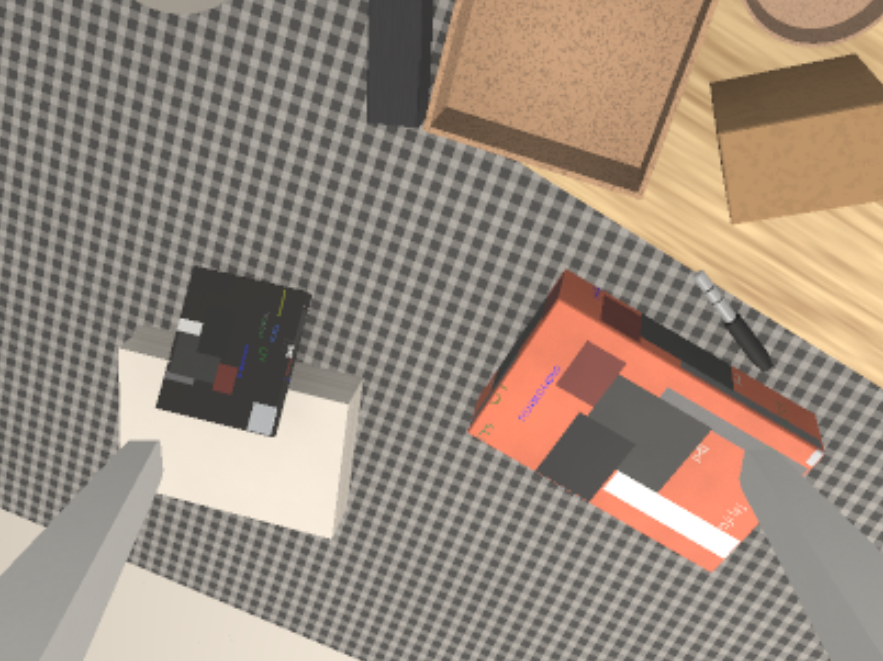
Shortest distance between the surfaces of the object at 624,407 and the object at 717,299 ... 8mm
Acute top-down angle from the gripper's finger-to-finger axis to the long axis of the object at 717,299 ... 49 degrees
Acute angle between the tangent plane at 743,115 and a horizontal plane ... 90 degrees
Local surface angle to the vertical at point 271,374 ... 57 degrees
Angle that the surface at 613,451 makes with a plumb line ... 90 degrees
